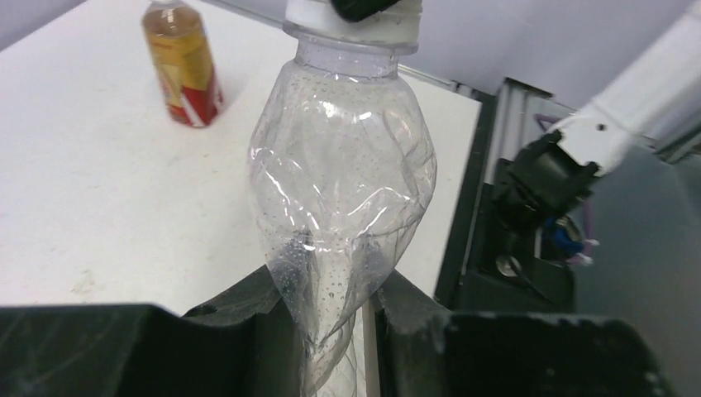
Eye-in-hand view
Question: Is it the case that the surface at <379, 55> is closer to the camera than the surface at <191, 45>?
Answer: Yes

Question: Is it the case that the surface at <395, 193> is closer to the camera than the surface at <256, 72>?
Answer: Yes

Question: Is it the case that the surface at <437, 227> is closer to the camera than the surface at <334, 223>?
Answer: No

